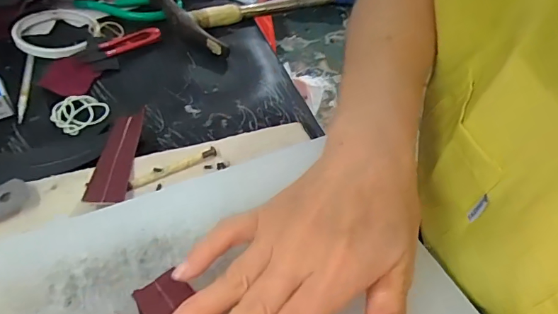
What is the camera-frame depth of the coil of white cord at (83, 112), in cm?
38.2
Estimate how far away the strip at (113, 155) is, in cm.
34.4
